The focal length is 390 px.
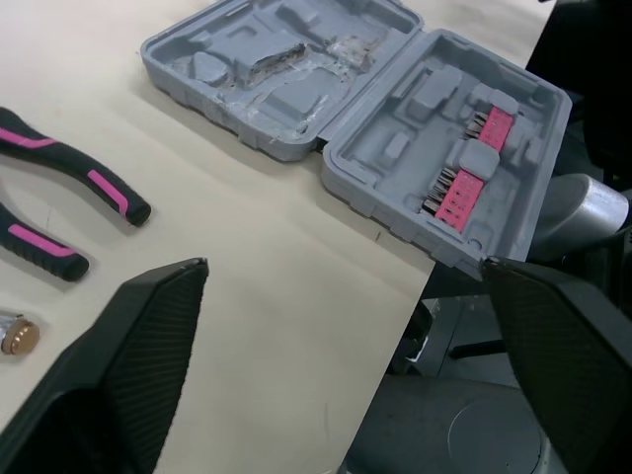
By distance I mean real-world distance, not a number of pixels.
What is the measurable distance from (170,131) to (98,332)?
18.3cm

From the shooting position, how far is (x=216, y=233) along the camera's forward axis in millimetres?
194

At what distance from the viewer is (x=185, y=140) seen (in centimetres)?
22.2

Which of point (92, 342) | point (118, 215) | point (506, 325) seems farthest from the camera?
point (118, 215)

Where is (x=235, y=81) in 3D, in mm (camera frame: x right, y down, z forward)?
(-48, -100, 246)

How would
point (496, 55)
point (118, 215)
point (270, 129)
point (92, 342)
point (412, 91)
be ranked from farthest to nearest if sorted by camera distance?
1. point (496, 55)
2. point (412, 91)
3. point (270, 129)
4. point (118, 215)
5. point (92, 342)

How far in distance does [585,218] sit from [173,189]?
0.333 m

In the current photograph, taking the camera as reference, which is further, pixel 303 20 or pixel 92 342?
pixel 303 20

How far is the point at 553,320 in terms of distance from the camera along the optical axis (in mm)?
71

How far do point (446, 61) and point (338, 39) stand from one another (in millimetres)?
89

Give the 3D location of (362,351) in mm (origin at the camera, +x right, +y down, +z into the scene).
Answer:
(23, 51, 174)

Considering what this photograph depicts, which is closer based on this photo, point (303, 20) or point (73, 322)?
point (73, 322)

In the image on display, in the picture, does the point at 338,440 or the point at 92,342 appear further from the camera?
the point at 338,440

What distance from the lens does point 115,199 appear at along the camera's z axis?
0.181m

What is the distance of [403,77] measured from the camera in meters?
0.266

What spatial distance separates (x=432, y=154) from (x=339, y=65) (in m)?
0.098

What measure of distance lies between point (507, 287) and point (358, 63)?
0.240 metres

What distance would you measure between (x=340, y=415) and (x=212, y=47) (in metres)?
0.235

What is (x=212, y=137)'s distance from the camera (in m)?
0.227

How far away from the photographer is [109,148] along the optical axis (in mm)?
210

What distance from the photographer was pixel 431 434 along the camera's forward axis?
0.238 m

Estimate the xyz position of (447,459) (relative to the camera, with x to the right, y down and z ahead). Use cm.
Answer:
(7.8, 12.7, 21.8)

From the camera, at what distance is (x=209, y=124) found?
232 millimetres
